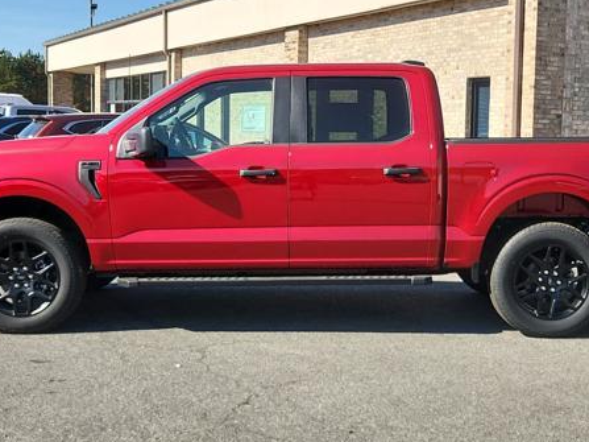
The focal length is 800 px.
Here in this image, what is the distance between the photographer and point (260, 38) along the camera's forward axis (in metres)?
19.8

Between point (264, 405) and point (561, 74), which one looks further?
point (561, 74)

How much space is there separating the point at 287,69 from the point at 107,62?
83.3 ft

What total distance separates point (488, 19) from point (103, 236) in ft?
30.1

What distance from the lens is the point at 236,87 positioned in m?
6.20

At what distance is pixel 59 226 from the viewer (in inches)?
249

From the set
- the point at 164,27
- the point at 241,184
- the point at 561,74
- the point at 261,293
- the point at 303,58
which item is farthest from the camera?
the point at 164,27

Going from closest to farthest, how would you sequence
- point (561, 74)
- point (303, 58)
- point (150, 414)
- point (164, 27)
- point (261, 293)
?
point (150, 414), point (261, 293), point (561, 74), point (303, 58), point (164, 27)

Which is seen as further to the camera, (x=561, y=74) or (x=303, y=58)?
(x=303, y=58)

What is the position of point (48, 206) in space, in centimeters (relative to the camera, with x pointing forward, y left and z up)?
(628, 191, 11)

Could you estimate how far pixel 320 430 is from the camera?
410 cm

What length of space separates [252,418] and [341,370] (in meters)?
1.05

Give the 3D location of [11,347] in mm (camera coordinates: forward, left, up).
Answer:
(5704, 1991, -890)

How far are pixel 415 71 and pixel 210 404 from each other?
313 centimetres

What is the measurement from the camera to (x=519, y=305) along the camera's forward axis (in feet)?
20.1

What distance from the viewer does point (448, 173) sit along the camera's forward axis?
6.00 metres

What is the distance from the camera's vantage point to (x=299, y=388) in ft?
15.7

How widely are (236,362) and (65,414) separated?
1329 mm

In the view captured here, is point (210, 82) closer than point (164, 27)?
Yes

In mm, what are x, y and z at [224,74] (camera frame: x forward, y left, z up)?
(6156, 532, 1117)

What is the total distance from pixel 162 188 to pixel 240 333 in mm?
1249

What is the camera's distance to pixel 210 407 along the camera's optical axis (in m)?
4.45

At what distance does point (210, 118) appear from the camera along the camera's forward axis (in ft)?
20.0
